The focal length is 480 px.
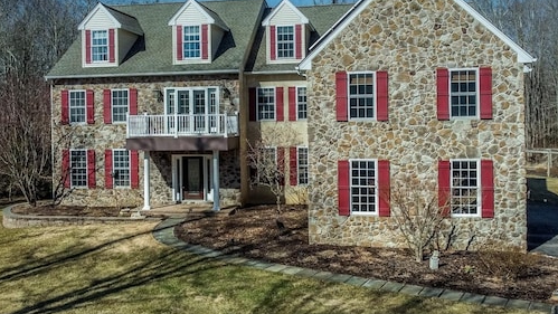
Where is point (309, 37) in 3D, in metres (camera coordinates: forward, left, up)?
(22.30, -1.41, 5.58)

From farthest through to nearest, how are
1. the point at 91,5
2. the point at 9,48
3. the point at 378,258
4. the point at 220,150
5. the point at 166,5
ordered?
the point at 91,5 → the point at 9,48 → the point at 166,5 → the point at 220,150 → the point at 378,258

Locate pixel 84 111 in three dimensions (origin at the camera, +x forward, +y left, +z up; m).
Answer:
(22.57, 9.13, 2.16)

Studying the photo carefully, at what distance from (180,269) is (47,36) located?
32.4 metres

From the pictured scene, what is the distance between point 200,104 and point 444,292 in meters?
14.1

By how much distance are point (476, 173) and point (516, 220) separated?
169 cm

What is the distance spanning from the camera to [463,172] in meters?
14.0

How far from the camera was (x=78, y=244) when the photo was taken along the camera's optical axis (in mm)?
16068

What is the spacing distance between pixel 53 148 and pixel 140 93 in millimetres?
5170

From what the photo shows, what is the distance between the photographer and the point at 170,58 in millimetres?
22319

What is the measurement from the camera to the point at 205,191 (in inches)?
867

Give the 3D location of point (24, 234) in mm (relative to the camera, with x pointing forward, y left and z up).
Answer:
(17977, 9461, -2858)

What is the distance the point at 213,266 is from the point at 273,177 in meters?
8.79

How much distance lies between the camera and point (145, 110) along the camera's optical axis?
21.9 m

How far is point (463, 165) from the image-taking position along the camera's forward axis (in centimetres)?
1399

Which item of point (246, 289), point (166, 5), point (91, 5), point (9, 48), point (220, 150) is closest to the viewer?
point (246, 289)

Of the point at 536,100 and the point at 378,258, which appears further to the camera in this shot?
the point at 536,100

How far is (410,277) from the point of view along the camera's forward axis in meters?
11.8

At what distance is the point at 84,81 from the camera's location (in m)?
22.4

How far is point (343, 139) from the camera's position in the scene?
1453 centimetres

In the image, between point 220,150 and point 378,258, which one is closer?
point 378,258

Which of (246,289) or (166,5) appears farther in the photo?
(166,5)

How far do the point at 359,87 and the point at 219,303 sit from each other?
24.7 feet
